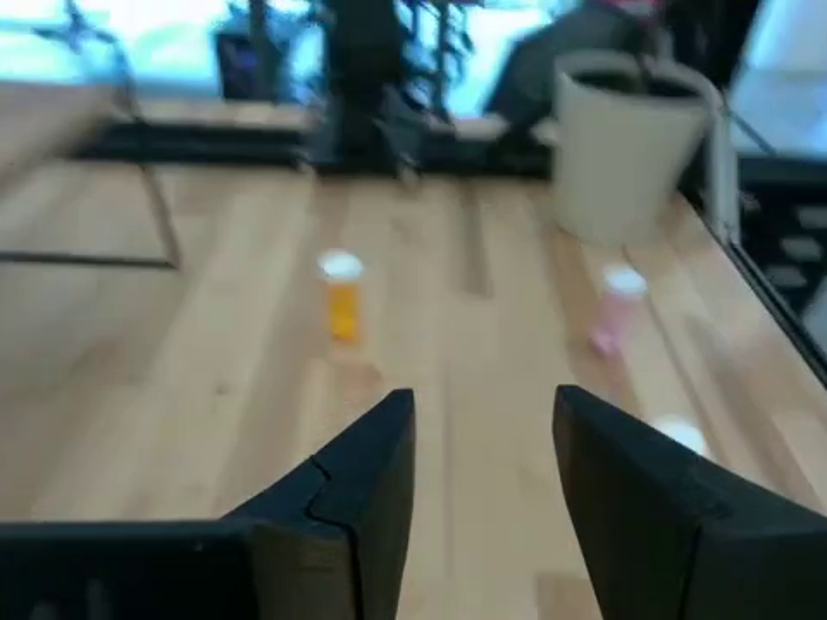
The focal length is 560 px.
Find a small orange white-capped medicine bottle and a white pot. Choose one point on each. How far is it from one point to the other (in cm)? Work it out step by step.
Small orange white-capped medicine bottle: pixel (341, 266), depth ~ 37.3 cm
White pot: pixel (631, 135), depth ~ 45.3 cm
Difference in the image plane ~ 25.0 cm
Depth difference = 45.3 - 37.3 = 8.0 cm
Straight-line distance = sqrt(difference in the image plane**2 + depth difference**2) = sqrt(25.0**2 + 8.0**2) = 26.2 cm
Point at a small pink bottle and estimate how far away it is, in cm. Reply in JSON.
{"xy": [624, 283], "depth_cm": 37.8}
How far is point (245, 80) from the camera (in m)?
2.359
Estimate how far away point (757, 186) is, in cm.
63.4
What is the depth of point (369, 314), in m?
0.432
